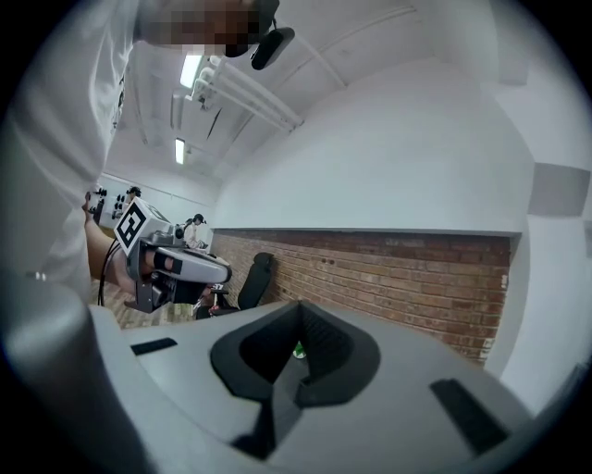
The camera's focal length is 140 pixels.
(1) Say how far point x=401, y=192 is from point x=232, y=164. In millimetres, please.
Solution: 3658 millimetres
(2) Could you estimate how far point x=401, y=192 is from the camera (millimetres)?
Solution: 603 millimetres
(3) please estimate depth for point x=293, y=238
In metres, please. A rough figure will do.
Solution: 1.31 metres
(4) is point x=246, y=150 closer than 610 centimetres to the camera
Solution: yes
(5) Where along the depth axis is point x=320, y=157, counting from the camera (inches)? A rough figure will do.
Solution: 43 inches
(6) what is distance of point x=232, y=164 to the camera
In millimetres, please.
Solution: 3112 millimetres
